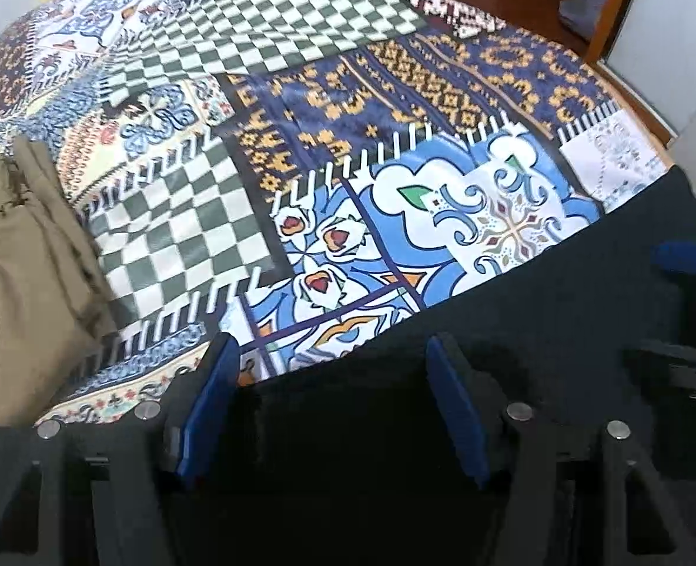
Depth estimate for the patchwork cover at <319, 151>, please. -> Close to 18.7 cm.
Tell me: the point at <512, 275> or the point at <469, 123>, which is nearer the camera? -> The closer one is the point at <512, 275>.
Give me the difference in range between the point at <139, 191> and the point at <589, 333>, the first being farther. -> Roughly 4.0 cm farther from the camera.
From this vantage point, how far off is the point at <334, 9>? -> 25.8 cm or so.
Can you see whether the point at <517, 94> or the point at <290, 358> is farther from the camera? -> The more distant is the point at <517, 94>.
